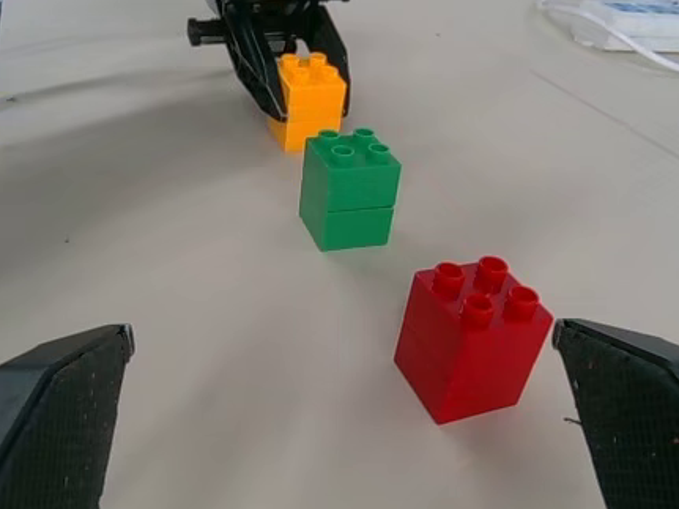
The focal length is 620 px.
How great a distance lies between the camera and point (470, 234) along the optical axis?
0.30 meters

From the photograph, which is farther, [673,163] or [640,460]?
[673,163]

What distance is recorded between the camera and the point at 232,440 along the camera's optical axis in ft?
0.60

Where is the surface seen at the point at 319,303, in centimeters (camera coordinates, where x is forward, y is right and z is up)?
(24.2, -0.8, -1.9)

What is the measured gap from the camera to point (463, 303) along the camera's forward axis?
0.597 feet

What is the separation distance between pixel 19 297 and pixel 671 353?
0.718 ft

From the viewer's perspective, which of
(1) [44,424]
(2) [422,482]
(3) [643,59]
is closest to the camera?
(1) [44,424]

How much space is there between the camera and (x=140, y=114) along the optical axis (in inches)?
14.61

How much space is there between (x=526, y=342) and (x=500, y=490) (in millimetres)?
45

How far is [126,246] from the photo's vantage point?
0.858ft

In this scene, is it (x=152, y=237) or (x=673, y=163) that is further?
(x=673, y=163)

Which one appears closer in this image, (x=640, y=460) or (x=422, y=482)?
(x=640, y=460)

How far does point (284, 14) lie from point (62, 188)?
0.17 meters

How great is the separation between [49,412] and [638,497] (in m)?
0.07

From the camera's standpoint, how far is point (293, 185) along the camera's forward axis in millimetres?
319

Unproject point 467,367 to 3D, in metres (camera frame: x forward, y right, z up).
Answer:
(0.185, 0.038, -0.034)

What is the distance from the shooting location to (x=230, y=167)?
1.074 ft

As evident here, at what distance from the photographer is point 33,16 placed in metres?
0.50

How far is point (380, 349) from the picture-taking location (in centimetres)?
22.3

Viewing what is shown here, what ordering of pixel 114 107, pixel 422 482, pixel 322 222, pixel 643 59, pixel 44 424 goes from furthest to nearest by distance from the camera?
1. pixel 643 59
2. pixel 114 107
3. pixel 322 222
4. pixel 422 482
5. pixel 44 424

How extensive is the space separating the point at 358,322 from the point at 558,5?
0.66m

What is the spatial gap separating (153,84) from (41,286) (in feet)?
0.70

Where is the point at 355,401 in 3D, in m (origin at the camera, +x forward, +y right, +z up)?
(0.201, 0.005, -0.048)
